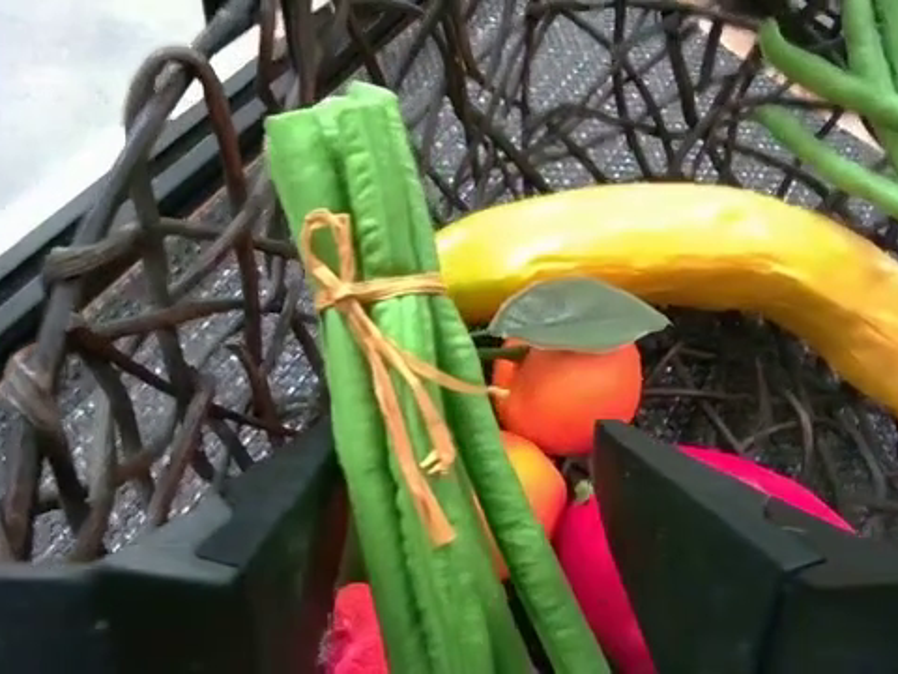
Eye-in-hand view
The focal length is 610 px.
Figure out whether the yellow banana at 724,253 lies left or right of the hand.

Right

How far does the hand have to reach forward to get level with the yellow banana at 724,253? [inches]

2.8 inches

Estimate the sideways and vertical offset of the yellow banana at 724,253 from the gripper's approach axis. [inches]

Right 2.8 inches / up 0.8 inches

